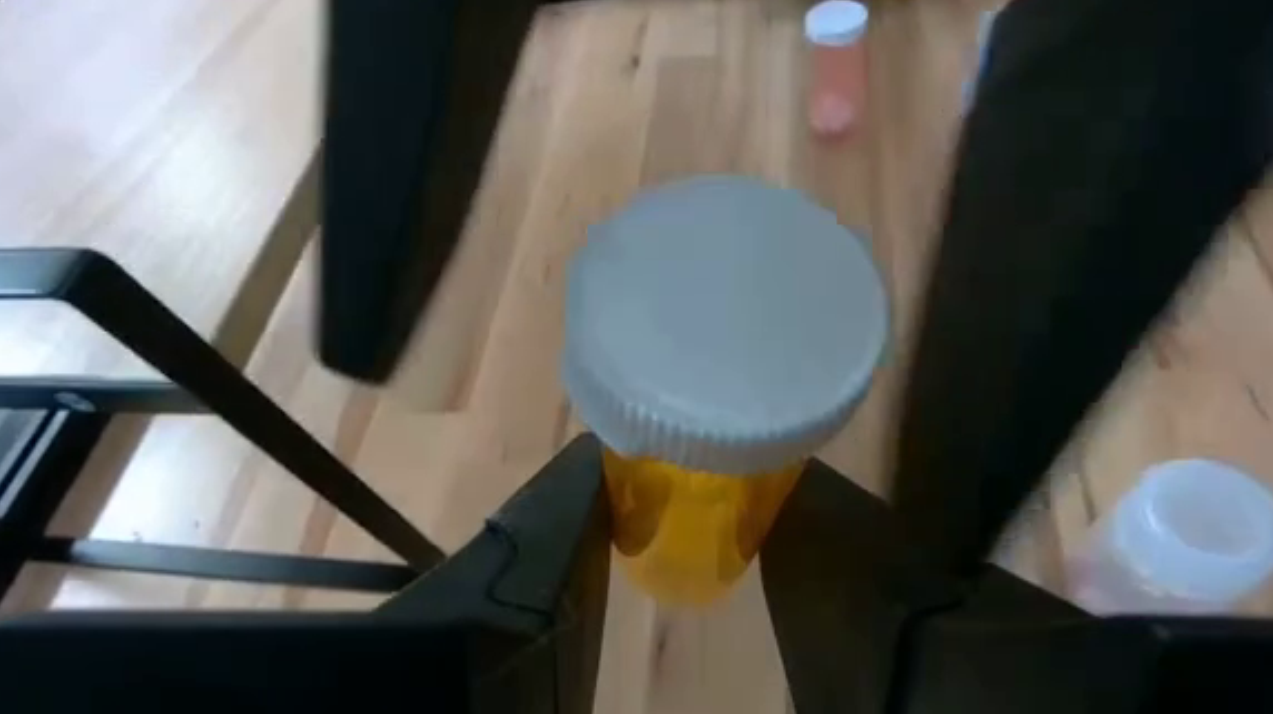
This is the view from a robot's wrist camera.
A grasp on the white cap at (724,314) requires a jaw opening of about 3 cm.
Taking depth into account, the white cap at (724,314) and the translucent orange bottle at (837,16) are 30 cm apart.
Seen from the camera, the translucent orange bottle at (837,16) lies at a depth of 32 cm.
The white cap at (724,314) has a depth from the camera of 6 cm.
